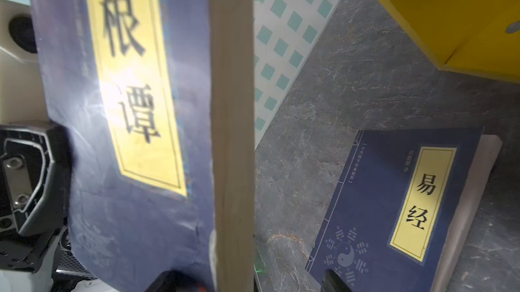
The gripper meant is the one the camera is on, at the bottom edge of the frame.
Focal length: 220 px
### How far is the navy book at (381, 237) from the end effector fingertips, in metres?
0.189 m in a straight line.

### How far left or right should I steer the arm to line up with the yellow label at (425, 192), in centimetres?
16.1 cm right, roughly.

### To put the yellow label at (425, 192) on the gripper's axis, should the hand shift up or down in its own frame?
Shift down.

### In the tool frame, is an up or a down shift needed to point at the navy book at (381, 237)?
It's down in the gripper's frame.

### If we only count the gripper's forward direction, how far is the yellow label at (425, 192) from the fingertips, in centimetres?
10.0 cm.

